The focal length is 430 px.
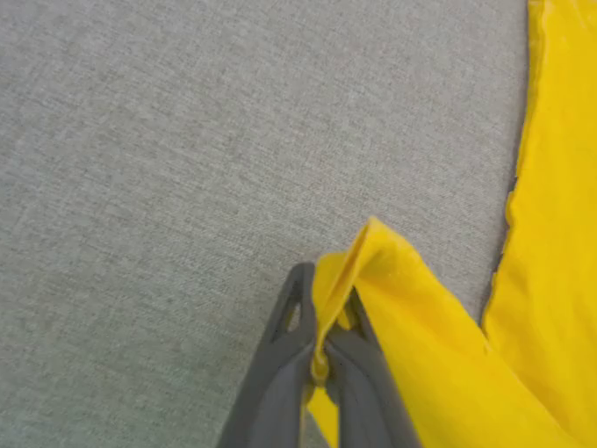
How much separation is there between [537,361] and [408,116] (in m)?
0.11

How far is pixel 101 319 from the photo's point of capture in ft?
0.43

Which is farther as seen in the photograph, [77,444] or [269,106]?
[269,106]

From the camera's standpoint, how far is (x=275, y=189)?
0.519 ft

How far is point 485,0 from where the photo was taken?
0.24 meters

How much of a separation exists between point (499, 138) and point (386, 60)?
0.215 feet

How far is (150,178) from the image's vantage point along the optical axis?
146 mm

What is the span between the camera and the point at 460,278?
0.561 ft

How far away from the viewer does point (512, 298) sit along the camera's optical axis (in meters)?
0.17

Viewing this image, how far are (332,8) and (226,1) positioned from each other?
4.8 centimetres

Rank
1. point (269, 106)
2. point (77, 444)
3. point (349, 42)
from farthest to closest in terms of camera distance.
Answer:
point (349, 42) → point (269, 106) → point (77, 444)

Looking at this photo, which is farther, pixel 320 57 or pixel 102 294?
pixel 320 57

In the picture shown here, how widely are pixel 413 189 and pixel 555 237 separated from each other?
7.3 cm

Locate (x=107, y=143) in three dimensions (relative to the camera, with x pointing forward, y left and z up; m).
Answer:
(0.145, 0.064, 0.027)

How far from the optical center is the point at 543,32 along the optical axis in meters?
0.24

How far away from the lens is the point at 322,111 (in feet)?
0.57

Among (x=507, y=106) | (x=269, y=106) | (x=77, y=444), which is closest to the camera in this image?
(x=77, y=444)

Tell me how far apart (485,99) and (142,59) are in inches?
6.13

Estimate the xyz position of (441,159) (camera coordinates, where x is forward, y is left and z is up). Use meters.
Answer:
(0.186, -0.062, 0.028)

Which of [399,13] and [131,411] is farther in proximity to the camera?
[399,13]

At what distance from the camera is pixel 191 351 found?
0.14m

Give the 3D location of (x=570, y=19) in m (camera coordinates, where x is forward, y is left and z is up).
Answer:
(0.256, -0.164, 0.124)

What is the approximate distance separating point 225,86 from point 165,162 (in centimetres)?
3.9
